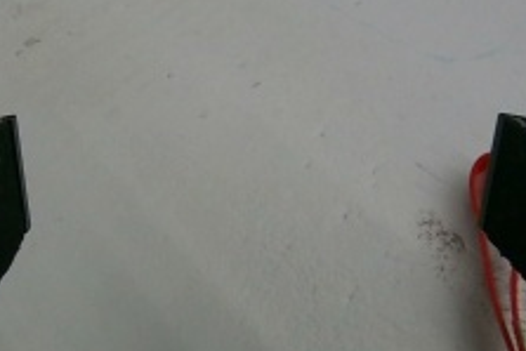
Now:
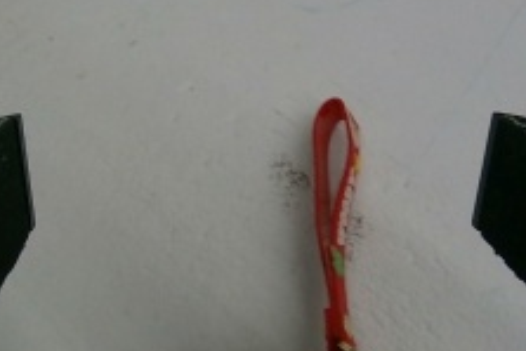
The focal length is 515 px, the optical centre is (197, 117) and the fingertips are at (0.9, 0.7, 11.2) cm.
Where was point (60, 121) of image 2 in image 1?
[183, 160]
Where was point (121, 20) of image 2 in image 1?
[242, 60]
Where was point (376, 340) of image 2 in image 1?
out of view
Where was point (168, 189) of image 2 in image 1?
[305, 241]
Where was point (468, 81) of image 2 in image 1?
out of view
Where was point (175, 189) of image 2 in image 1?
[313, 242]
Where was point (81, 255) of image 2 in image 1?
[212, 309]
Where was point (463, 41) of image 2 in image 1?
out of view
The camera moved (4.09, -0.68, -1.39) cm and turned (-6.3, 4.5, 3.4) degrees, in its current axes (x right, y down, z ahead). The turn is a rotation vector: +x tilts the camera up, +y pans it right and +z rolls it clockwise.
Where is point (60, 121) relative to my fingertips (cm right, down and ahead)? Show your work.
In image 1: (183, 160)
Lens distortion: small
Without the rotation = (183, 160) rotated by (6.3, -4.5, -3.4) degrees = (143, 105)
Disparity in x = 143 − 60 = 83 px
Pixels from centre = 143 − 197 = -54 px
Depth = (focal length × move right − pixels from centre × move ahead) / disparity = (515 × 4.09 − (-54) × (-1.39)) / 83 = (2106.35 − 75.06) / 83 = 2031.29 / 83 = 24.5 cm
Right of the camera = (x − centre x) × depth / focal length = (60 − 197) × 24.5 / 515 = -6.5 cm
Down from the camera = (y − centre y) × depth / focal length = (121 − 117) × 24.5 / 515 = 0.2 cm
From the fingertips = (right, down, depth) − fingertips = (-6.5, 0.2, 24.5) − (0.9, 0.7, 11.2) = (-7.4, -0.5, 13.3) cm
Between the fingers? no
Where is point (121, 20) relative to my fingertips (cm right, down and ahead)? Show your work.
In image 1: (242, 60)
Lens distortion: small
Without the rotation = (242, 60) rotated by (6.3, -4.5, -3.4) degrees = (197, 1)
Disparity in x = 197 − 121 = 76 px
Pixels from centre = 197 − 197 = 0 px
Depth = (focal length × move right − pixels from centre × move ahead) / disparity = (515 × 4.09 − 0 × (-1.39)) / 76 = (2106.35 − 0) / 76 = 2106.35 / 76 = 27.7 cm
Right of the camera = (x − centre x) × depth / focal length = (121 − 197) × 27.7 / 515 = -4.1 cm
Down from the camera = (y − centre y) × depth / focal length = (20 − 117) × 27.7 / 515 = -5.2 cm
From the fingertips = (right, down, depth) − fingertips = (-4.1, -5.2, 27.7) − (0.9, 0.7, 11.2) = (-5.0, -5.9, 16.5) cm
Between the fingers? no
